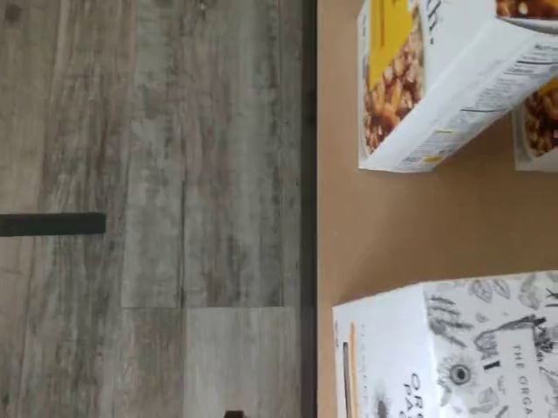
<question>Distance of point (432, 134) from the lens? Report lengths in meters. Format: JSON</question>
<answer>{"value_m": 0.329}</answer>
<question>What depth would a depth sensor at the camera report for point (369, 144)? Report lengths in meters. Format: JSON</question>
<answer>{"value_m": 0.379}</answer>
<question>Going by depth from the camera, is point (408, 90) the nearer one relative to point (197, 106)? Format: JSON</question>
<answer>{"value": true}</answer>
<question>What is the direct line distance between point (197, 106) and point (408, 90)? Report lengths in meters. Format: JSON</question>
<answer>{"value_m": 0.236}</answer>
